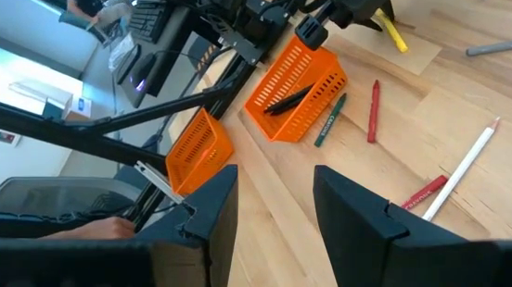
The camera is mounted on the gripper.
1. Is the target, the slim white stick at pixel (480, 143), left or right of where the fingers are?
Right
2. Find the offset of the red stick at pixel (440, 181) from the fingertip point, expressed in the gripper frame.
Right by 18.4 centimetres; down by 10.6 centimetres; forward by 17.1 centimetres
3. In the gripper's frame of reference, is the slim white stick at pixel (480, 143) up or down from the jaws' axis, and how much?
Down by 6.3 centimetres
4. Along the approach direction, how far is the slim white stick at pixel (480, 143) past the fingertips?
17.2 centimetres
